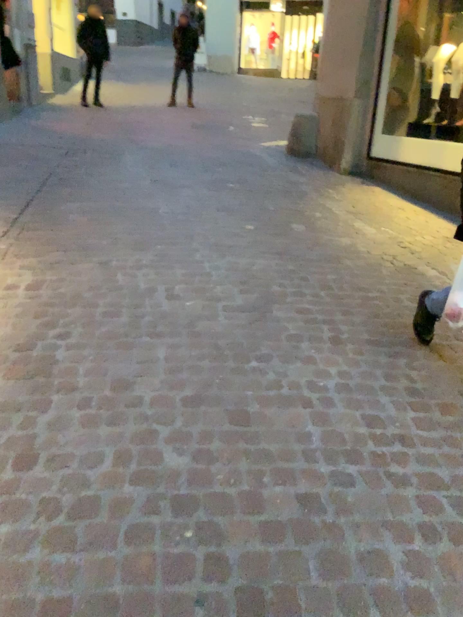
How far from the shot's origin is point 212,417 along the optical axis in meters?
1.95

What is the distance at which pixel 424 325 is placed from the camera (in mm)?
2646

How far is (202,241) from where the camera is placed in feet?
12.2

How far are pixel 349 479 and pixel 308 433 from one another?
0.24 meters

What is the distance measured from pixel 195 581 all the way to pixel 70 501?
460 mm

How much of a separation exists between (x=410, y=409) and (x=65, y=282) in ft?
6.53

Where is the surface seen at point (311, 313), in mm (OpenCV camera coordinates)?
(452, 65, 2883)

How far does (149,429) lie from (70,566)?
585mm

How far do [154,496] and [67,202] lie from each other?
133 inches

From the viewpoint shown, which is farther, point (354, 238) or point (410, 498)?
point (354, 238)

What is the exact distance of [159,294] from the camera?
2.91 meters

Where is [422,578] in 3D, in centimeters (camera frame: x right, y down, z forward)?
(53, 77, 142)

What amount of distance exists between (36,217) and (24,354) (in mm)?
2065

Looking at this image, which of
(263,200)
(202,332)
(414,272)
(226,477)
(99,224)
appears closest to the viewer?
(226,477)

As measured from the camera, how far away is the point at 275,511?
1.57m

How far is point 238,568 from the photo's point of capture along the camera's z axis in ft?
4.50

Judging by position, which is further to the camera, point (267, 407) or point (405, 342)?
point (405, 342)

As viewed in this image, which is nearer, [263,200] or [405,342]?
[405,342]

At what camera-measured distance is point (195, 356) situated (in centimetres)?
235

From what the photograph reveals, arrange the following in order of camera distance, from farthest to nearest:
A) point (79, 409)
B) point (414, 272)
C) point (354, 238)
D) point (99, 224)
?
1. point (354, 238)
2. point (99, 224)
3. point (414, 272)
4. point (79, 409)

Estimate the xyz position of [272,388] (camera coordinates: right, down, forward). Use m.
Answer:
(0.18, 0.37, 2.17)

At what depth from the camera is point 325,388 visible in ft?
7.29

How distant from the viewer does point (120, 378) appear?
2152mm
